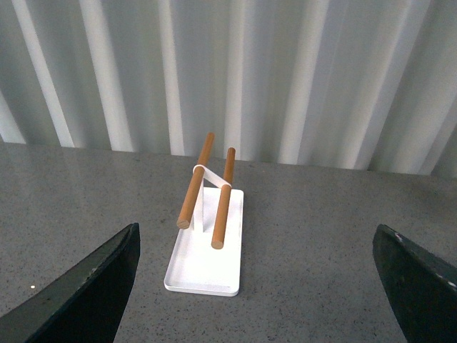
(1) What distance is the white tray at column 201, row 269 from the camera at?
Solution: about 42.4 cm
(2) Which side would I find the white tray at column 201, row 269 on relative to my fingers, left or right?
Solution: left
